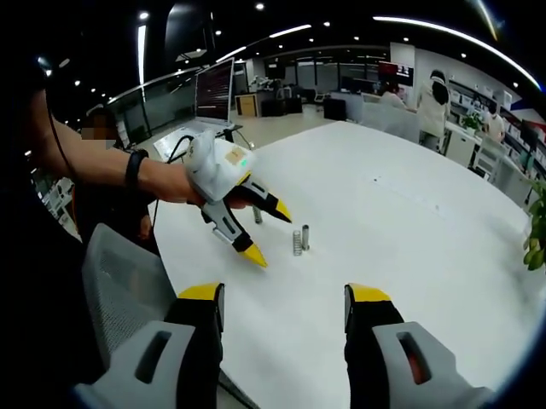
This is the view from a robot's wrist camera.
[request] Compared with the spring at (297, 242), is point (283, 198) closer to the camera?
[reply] Nope.
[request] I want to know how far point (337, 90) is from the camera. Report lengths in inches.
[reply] 161.3 in.
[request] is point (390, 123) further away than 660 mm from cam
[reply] Yep.
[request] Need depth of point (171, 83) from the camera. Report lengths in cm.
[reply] It's 393.4 cm away.
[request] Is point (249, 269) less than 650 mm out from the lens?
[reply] Yep.
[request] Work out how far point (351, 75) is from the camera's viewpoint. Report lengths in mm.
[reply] Somewhere near 3855 mm.
